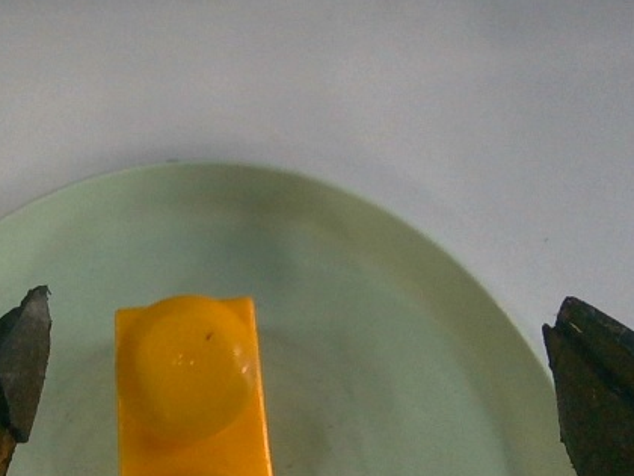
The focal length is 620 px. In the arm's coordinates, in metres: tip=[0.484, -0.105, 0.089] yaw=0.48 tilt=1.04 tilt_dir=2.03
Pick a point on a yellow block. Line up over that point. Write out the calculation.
Yellow block: pixel (192, 413)
Spot straight below the gripper: (270, 402)
Offset right in the image: about -0.017 m
Offset up in the image: about -0.010 m
Image right, in the arm's axes = (cos(yaw), sin(yaw)) = (cos(0.48), sin(0.48)) = (0.887, 0.462)
Image up, in the arm's axes = (-sin(yaw), cos(yaw)) = (-0.462, 0.887)
Move = offset right * image right + offset up * image up = -0.017 * (0.887, 0.462) + (-0.010) * (-0.462, 0.887) = (-0.010, -0.017) m
New position = tip + move = (0.484, -0.105) + (-0.010, -0.017) = (0.474, -0.122) m
Distance to move = sqrt((-0.010)^2 + (-0.017)^2) = 0.01972 m
Already lined up (within 0.02 m)? 0.01972 < 0.02, so yes
